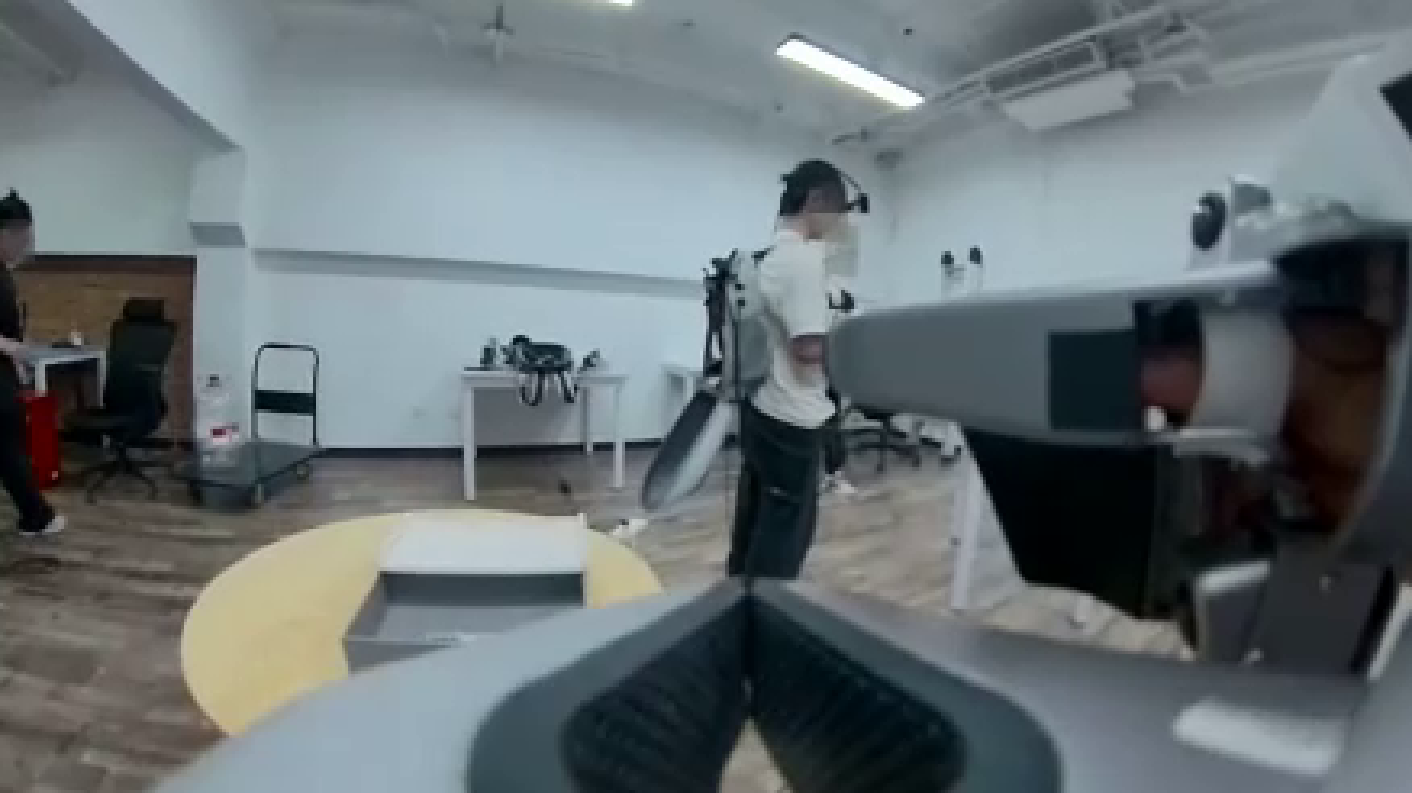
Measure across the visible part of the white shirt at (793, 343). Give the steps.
True size ≈ 58.1 cm
Edges: (793, 230), (793, 423)
Size in pixels = 423 - 230 = 193 px
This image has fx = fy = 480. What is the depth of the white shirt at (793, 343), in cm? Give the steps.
Distance = focal length · true size / size in pixels = 480 · 58.1 / 193 = 144.5 cm
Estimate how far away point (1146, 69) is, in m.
2.083
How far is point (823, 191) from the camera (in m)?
1.481
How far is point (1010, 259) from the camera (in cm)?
349.6
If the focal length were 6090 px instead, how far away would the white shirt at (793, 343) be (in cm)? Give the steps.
Distance = focal length · true size / size in pixels = 6090 · 58.1 / 193 = 1833.3 cm
